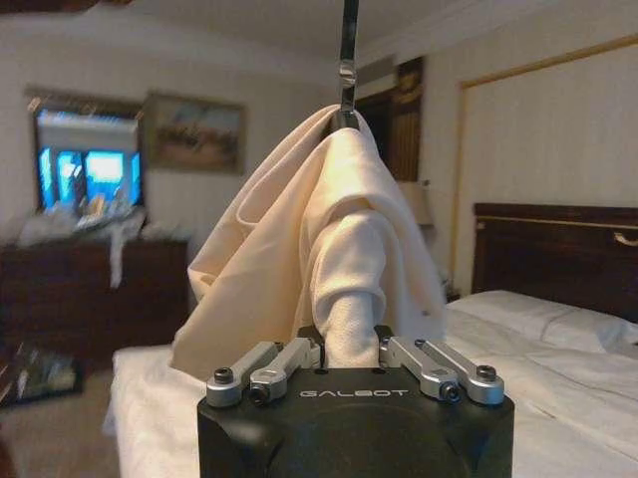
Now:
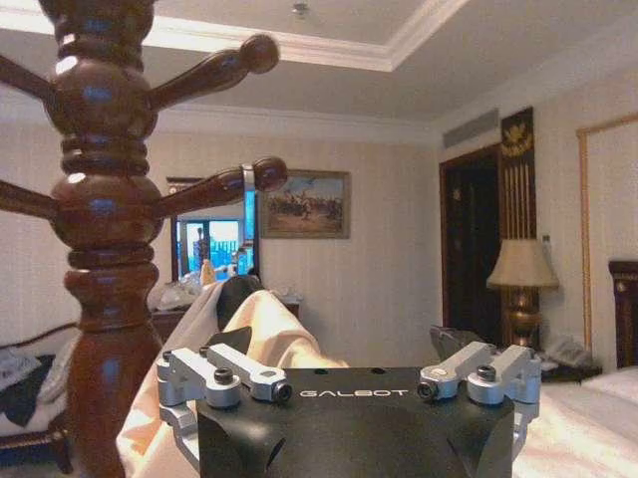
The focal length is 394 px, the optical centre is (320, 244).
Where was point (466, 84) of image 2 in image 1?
[366, 24]
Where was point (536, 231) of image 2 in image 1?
[418, 176]
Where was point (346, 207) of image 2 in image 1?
[241, 142]
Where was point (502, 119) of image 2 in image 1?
[397, 66]
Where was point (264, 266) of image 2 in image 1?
[151, 200]
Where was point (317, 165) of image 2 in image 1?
[211, 94]
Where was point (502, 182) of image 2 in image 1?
[393, 128]
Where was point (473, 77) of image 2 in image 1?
[373, 17]
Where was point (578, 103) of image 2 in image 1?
[463, 56]
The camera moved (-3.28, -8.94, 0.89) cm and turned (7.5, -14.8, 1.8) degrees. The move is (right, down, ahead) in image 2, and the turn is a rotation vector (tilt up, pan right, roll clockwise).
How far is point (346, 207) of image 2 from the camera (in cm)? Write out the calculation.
Match in image 1: (241, 142)
Lens distortion: small
With the camera's turn undone = (241, 142) rotated by (-7.5, 14.8, -1.8) degrees = (342, 198)
Parallax in y = 198 − 207 = -9 px, too small to triangulate
Estimated depth ≈ 368.2 cm
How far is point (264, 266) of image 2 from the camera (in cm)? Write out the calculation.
Match in image 1: (151, 200)
Lens distortion: small
With the camera's turn undone = (151, 200) rotated by (-7.5, 14.8, -1.8) degrees = (262, 257)
Parallax in y = 257 − 266 = -9 px, too small to triangulate
Estimated depth ≈ 346.0 cm
